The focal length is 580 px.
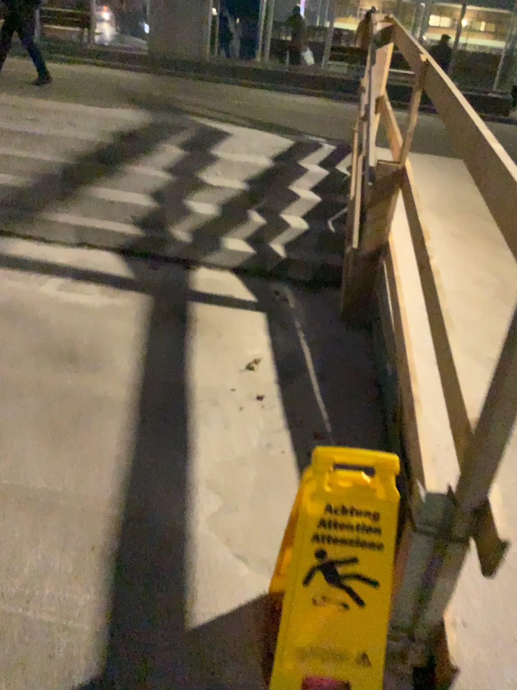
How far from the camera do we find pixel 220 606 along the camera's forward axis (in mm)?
1649

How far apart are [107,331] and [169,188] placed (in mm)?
1992

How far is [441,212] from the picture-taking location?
4.29 metres

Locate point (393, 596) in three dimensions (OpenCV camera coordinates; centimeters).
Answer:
(35, 66, 148)

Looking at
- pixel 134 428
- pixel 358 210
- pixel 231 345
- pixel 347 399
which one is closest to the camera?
pixel 134 428

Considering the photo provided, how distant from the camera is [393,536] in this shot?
5.58 ft

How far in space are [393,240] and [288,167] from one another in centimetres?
200

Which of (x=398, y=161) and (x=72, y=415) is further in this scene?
(x=398, y=161)

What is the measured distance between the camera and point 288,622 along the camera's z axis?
138 cm

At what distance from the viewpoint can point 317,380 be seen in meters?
2.98

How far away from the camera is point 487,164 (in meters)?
1.60

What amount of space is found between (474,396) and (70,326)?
212 cm

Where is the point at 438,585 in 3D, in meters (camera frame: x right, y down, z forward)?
(0.42, 0.57, 1.33)

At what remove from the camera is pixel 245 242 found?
14.7 ft

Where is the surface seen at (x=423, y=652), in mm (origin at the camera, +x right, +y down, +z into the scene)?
(407, 774, 1423)

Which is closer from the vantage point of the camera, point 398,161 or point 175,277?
point 398,161

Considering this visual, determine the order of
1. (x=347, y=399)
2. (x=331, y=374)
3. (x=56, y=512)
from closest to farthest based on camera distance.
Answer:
(x=56, y=512) < (x=347, y=399) < (x=331, y=374)

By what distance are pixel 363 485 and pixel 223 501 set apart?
83cm

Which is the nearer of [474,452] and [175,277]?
[474,452]

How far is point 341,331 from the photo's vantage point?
11.7ft

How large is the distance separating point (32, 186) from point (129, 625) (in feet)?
14.0

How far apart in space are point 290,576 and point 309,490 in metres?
0.20

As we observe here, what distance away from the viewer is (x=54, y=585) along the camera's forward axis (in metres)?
1.64
